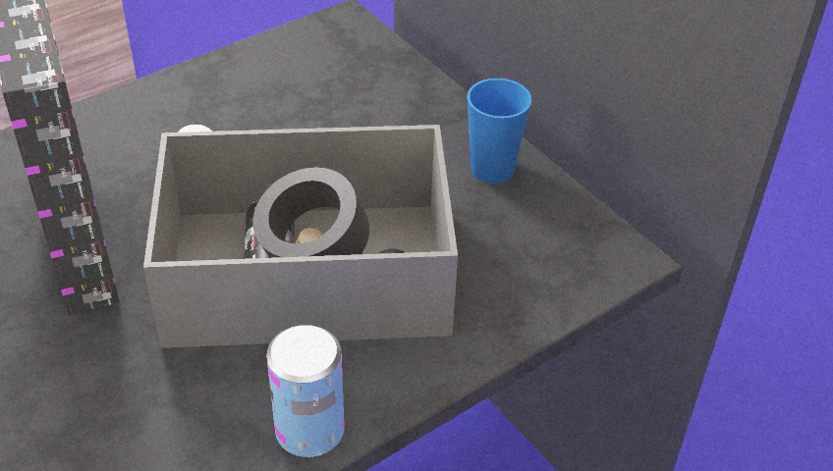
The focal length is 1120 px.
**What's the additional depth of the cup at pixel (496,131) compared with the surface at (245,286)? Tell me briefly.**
178 millimeters more distance.

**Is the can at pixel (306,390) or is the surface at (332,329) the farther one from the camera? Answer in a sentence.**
The surface at (332,329) is the more distant one.

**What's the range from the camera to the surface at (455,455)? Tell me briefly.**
Roughly 1896 millimeters from the viewpoint.

